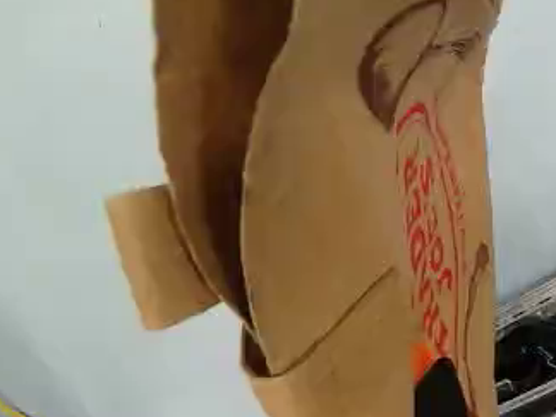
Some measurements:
From this vantage point, how far off is the spot at <24, 57>?
Answer: The distance between the camera and the spot at <24, 57> comes out to 89.6 centimetres.
what is distance of the spot at <541, 395> to the camera
Answer: Relative to the camera, the spot at <541, 395> sits at a depth of 39.6 centimetres.
The spot at <519, 385> from the spot at <541, 395>, distance?
Answer: A string stretched from the spot at <519, 385> to the spot at <541, 395> would measure 19.0 centimetres.
Looking at this photo, what's the depth of the spot at <66, 167>?
Answer: The spot at <66, 167> sits 92.2 centimetres from the camera.
Check if the spot at <88, 201> is closer to camera than the spot at <519, 385>. Reply YES or NO.
Answer: NO
Along the viewing direction, how far away is the spot at <132, 136>?
Answer: The range from the camera to the spot at <132, 136> is 86.4 centimetres.
Less than 200 centimetres from the camera: is that where the spot at <105, 127> is? Reply YES or NO.
Answer: YES
